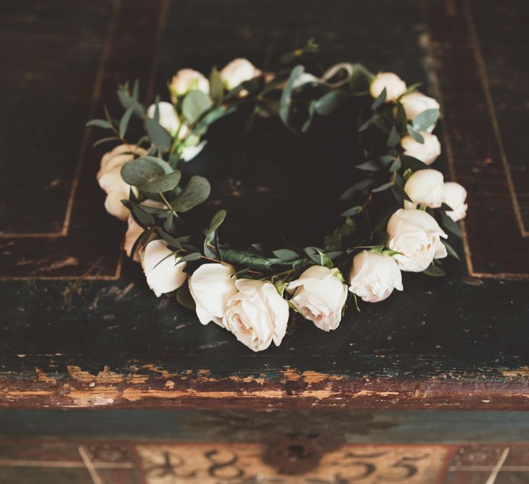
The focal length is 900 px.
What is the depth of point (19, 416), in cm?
66.7
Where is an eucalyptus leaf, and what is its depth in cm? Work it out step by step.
Position in the image: (288, 96)
Endpoints: (284, 125), (296, 65)
Apparent span = √((296 − 284)² + (125 − 65)²) = 61 px
True span ≈ 4.4 cm
Depth = focal length × true span / apparent span = 900 × 4.4 / 61 = 64.9 cm
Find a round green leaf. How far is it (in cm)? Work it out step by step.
Position in the image: (141, 171)
Endpoints: (121, 173), (164, 170)
Apparent span = √((164 − 121)² + (173 − 170)²) = 43 px
True span ≈ 2.8 cm
Depth = focal length × true span / apparent span = 900 × 2.8 / 43 = 58.6 cm
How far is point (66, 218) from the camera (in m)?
0.647
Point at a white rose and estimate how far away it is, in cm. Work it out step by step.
Position in the image: (115, 178)
Endpoints: (113, 215), (120, 144)
Apparent span = √((120 − 113)² + (215 − 144)²) = 71 px
True span ≈ 4.9 cm
Depth = focal length × true span / apparent span = 900 × 4.9 / 71 = 62.1 cm
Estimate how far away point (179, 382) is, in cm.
58.0
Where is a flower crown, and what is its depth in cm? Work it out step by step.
Position in the image: (285, 269)
Endpoints: (99, 185), (465, 199)
Apparent span = √((465 − 99)² + (199 − 185)²) = 366 px
True span ≈ 24.2 cm
Depth = focal length × true span / apparent span = 900 × 24.2 / 366 = 59.5 cm
